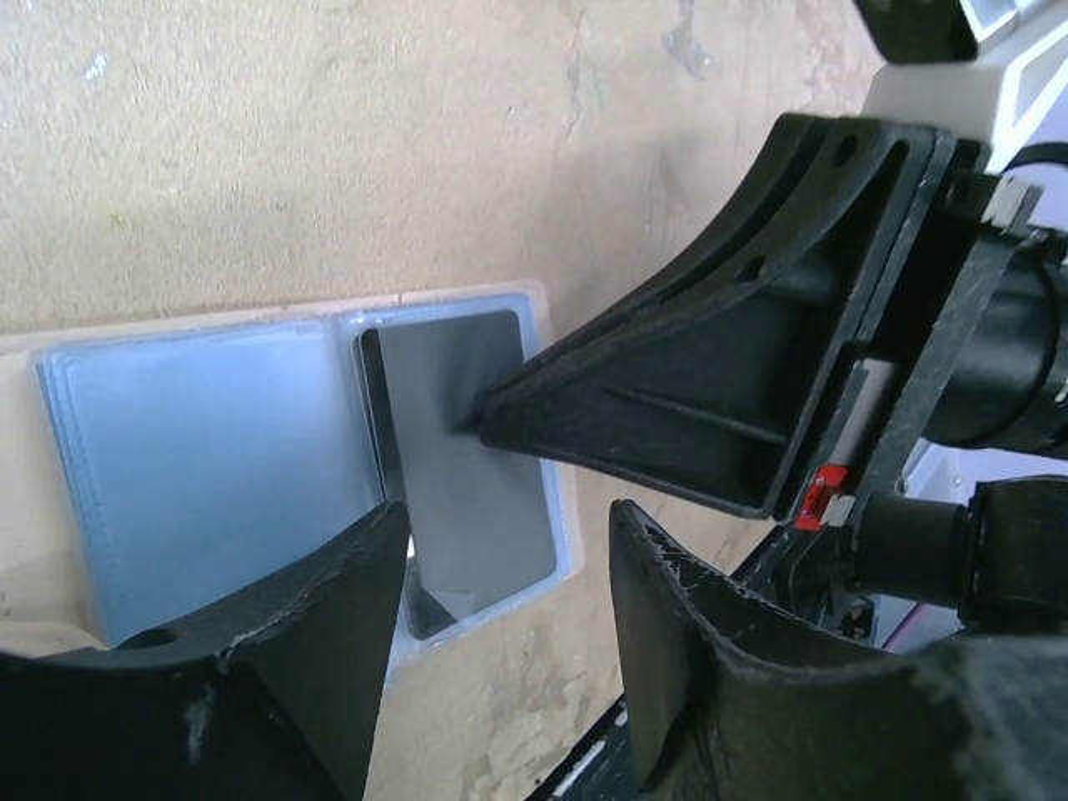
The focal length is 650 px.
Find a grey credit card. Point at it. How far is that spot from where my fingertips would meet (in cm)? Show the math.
Where the fingertips would meet: pixel (506, 515), depth ≈ 14.8 cm
Grey credit card: pixel (473, 496), depth ≈ 18.8 cm
Ahead = object depth - fingertip depth = 18.8 - 14.8 = 4.0 cm
Right of the fingertips ≈ -1.2 cm
Down from the fingertips ≈ 0.1 cm
Total distance = √(ahead² + right² + down²) = √(4.0² + (-1.2)² + 0.1²) = 4.2 cm
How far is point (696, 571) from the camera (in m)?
0.10
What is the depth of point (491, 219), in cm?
20.5
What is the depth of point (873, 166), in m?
0.14
